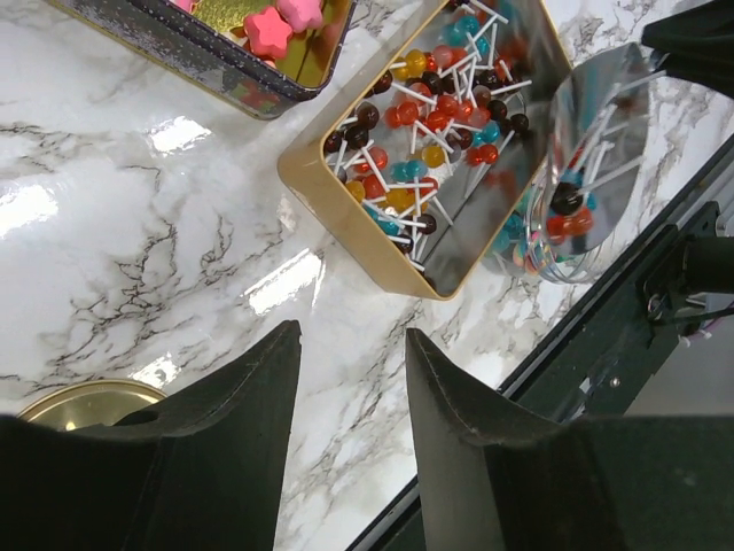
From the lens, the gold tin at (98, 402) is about 19.4 centimeters away.
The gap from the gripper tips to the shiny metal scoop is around 17.2 centimeters.
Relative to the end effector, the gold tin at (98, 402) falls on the left.
